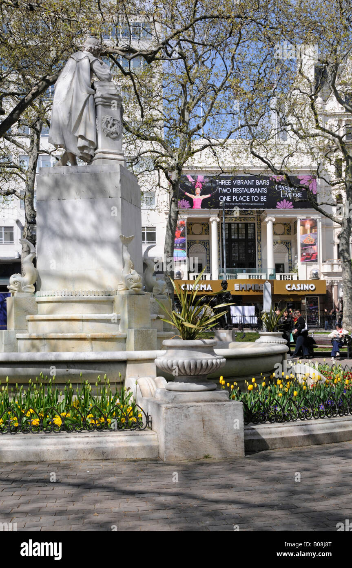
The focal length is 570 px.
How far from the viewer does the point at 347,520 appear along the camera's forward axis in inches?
173

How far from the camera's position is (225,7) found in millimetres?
21672

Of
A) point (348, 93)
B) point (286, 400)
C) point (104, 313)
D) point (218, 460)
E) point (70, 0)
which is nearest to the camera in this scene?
point (218, 460)

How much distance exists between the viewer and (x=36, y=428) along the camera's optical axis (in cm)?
654

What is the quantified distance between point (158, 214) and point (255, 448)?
50.2 m

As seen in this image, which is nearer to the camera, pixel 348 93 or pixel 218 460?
pixel 218 460

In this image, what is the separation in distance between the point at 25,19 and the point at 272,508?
67.4 feet

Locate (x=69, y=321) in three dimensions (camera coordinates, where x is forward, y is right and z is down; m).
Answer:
(9.65, -1.80, 0.63)

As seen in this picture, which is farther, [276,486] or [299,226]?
[299,226]

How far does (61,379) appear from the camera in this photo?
8156 millimetres

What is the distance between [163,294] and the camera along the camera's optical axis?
12117 millimetres

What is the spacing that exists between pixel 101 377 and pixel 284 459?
3030mm

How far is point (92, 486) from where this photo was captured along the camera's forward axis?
529 centimetres

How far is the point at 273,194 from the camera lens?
55.2 m

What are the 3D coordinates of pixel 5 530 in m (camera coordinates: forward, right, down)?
(4.18, -1.24, 1.79)

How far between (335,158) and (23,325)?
84.1 feet

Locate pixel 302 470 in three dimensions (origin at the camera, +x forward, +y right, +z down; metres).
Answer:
(5.87, 1.29, 1.91)

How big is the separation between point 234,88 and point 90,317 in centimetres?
1675

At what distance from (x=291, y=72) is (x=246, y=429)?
78.1 ft

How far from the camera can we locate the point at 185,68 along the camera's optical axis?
2347 centimetres

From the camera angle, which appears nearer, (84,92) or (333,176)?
(84,92)

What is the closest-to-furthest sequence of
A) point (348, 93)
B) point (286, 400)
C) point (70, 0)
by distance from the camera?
point (286, 400) < point (70, 0) < point (348, 93)

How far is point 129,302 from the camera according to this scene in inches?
369
